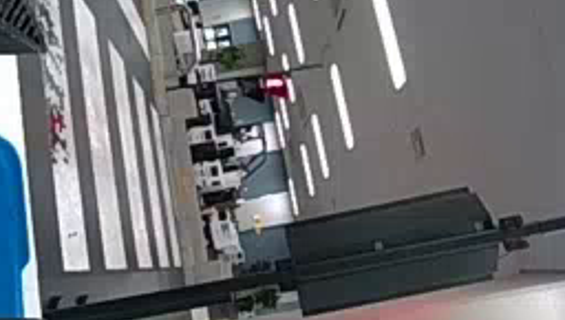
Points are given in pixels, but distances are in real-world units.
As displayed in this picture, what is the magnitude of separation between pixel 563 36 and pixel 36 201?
2.78 meters

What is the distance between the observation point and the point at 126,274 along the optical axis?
3.69 metres

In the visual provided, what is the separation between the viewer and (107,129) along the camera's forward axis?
12.810 feet

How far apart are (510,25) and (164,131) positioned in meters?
5.11

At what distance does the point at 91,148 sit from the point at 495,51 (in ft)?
9.13

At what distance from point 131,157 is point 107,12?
58.71 inches

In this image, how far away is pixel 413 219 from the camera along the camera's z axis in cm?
179.1

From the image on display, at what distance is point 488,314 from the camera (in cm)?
237.3

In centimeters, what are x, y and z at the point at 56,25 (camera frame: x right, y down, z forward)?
(-151.1, -90.3, 306.8)

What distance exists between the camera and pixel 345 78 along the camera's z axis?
6571 mm

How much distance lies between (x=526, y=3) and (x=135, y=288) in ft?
11.04

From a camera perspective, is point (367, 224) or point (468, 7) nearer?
point (367, 224)

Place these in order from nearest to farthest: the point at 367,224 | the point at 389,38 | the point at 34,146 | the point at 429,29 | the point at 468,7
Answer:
the point at 367,224
the point at 34,146
the point at 468,7
the point at 429,29
the point at 389,38

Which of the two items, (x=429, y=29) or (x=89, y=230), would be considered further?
(x=429, y=29)

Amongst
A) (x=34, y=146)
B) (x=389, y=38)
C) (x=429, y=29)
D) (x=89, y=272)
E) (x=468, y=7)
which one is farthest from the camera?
(x=389, y=38)

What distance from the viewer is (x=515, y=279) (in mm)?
2881

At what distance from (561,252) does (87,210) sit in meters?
2.84

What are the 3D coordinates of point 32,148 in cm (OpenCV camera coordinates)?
(-130.8, -6.0, 235.9)

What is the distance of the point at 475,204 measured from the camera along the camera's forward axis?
1818mm

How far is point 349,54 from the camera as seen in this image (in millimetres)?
6261

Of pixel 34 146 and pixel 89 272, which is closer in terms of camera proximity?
pixel 34 146

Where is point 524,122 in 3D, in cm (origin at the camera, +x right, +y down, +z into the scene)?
(140.1, -21.5, 302.7)

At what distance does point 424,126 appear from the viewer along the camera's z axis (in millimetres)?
4425
